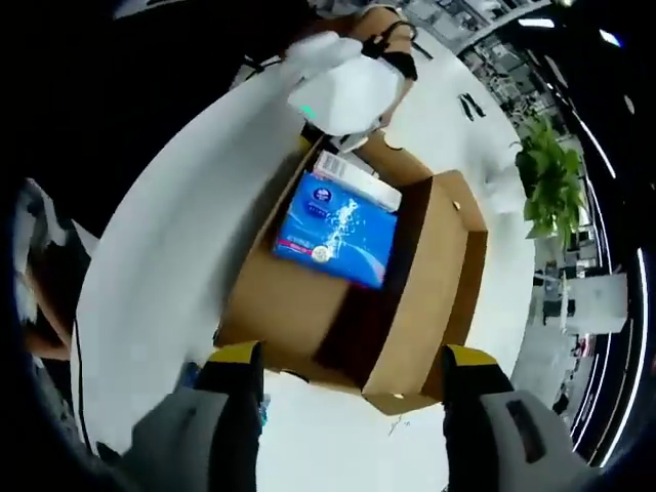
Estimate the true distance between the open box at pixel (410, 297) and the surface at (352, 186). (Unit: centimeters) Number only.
14.4
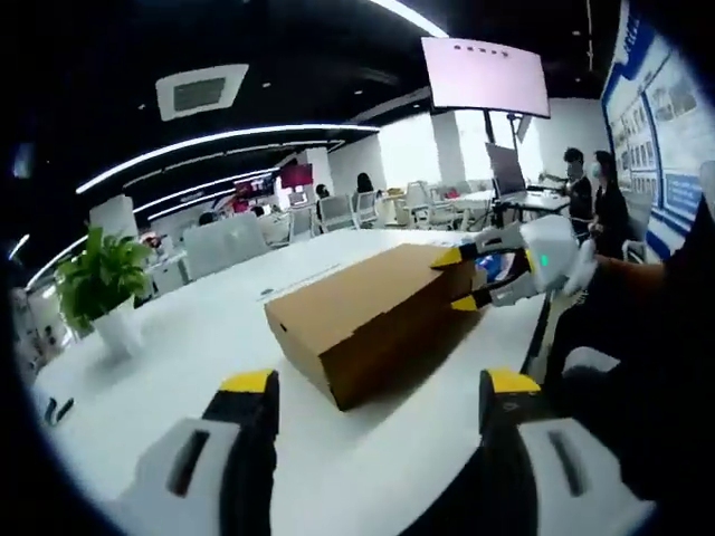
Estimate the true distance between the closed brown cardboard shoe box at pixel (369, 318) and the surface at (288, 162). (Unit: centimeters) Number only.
651.5
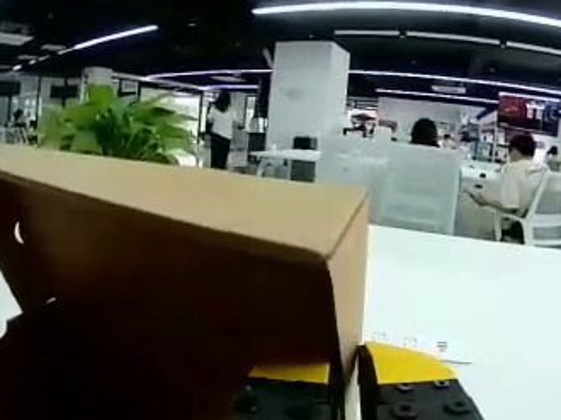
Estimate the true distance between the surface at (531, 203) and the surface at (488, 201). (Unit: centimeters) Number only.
44.3
